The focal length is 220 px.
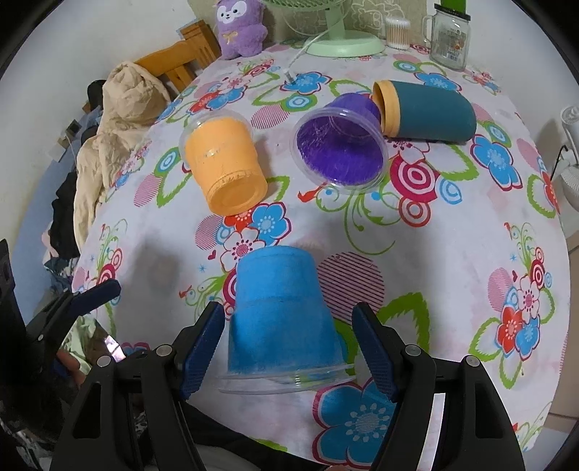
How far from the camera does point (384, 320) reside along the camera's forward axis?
14.3 centimetres

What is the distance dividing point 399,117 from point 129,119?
2.525ft

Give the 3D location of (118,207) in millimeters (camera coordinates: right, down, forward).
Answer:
(-269, -65, 277)

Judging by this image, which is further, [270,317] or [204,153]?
[204,153]

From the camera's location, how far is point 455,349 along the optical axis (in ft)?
0.39

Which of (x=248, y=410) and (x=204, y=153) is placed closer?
(x=248, y=410)

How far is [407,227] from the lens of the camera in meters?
0.16

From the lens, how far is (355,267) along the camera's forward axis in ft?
0.53

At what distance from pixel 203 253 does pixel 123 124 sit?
0.72m

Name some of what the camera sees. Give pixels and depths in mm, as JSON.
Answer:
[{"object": "blue cup", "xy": [280, 312], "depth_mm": 104}, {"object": "teal cup", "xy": [427, 109], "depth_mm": 146}, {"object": "orange cup", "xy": [224, 170], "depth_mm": 159}, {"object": "flowered tablecloth", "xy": [434, 254], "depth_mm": 148}, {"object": "purple cup", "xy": [340, 145], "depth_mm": 196}]

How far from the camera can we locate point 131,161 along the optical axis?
321 mm

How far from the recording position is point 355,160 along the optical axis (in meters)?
0.19

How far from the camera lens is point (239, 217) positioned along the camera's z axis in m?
0.20

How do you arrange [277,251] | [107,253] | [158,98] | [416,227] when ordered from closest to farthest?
1. [277,251]
2. [416,227]
3. [107,253]
4. [158,98]

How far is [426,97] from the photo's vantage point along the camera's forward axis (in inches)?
5.66

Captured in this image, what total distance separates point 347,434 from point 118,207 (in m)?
0.41

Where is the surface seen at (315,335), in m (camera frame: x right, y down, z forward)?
(0.013, 0.042, 0.100)

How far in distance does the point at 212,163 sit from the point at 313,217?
9.5cm
